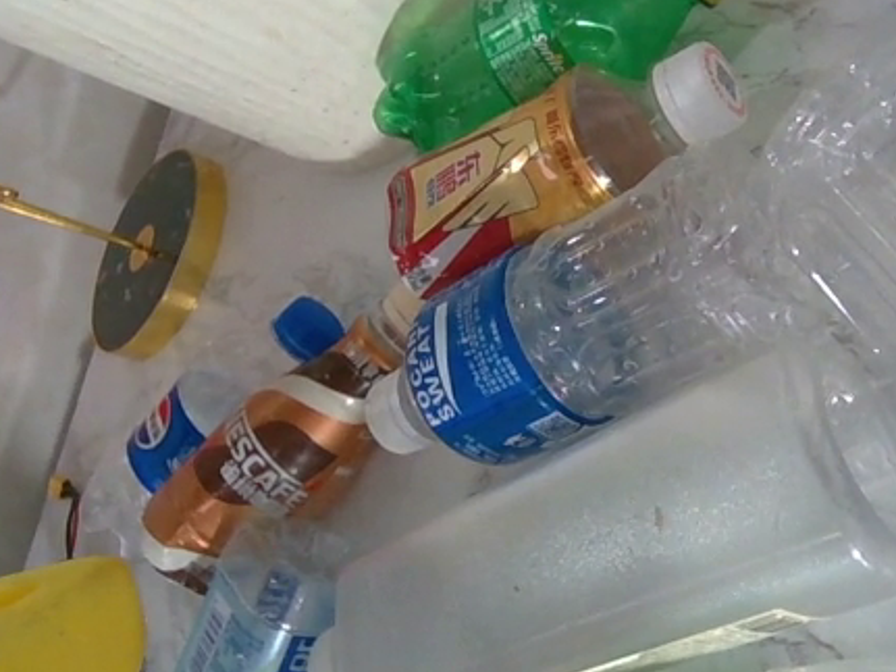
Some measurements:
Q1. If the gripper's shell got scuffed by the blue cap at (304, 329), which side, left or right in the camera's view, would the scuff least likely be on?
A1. Right

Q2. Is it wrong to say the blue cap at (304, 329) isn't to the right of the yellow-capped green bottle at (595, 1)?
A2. No

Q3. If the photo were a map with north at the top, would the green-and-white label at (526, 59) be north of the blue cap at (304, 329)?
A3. Yes

